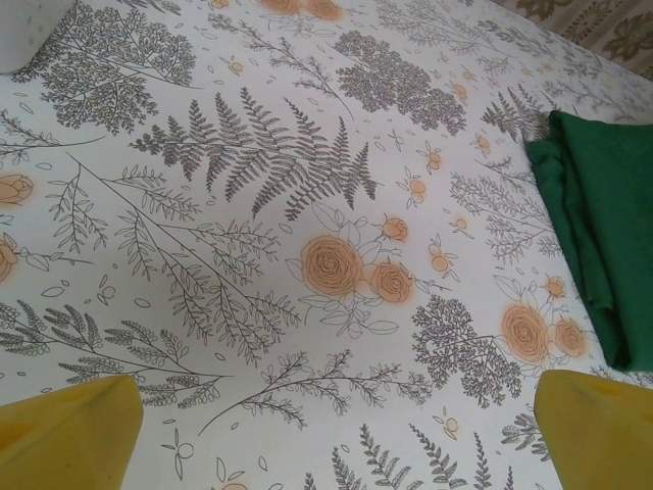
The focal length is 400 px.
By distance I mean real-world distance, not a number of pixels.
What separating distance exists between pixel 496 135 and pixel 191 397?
322 millimetres

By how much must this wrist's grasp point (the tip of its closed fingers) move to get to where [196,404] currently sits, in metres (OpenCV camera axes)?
(-0.066, 0.042, 0.095)

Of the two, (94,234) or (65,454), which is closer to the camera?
(65,454)

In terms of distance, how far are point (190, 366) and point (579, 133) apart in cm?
37.6

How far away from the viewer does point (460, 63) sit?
1.249 feet

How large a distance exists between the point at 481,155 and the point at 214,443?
0.290 metres

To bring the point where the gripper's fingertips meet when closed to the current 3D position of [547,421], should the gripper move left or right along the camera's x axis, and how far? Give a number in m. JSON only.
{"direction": "right", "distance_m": 0.048}

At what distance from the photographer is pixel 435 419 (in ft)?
0.743

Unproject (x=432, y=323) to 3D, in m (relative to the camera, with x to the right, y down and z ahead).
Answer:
(0.065, 0.049, 0.252)

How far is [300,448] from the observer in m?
0.196

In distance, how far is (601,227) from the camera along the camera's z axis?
31.7cm

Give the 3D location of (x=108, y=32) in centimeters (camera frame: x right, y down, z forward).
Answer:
(-14.4, -13.9, 25.6)

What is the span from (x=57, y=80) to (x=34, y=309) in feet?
0.453

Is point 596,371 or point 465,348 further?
point 596,371

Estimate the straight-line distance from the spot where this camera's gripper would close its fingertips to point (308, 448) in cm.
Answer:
12.4

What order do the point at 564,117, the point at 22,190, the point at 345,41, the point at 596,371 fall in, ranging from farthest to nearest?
the point at 564,117 > the point at 345,41 > the point at 596,371 > the point at 22,190

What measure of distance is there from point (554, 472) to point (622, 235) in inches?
7.75

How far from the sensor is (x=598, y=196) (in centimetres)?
32.7

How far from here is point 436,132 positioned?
1.076 feet

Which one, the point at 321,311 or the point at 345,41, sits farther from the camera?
the point at 345,41

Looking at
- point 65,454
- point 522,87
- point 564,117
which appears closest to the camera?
point 65,454

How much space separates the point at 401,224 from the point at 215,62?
0.172m

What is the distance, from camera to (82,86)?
23.5cm

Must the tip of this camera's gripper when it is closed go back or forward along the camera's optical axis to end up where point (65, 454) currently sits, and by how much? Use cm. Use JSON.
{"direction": "back", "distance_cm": 2.4}

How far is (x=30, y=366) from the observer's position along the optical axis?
17.2 centimetres

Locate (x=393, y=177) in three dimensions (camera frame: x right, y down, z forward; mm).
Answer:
(46, -50, 291)

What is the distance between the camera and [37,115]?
218mm
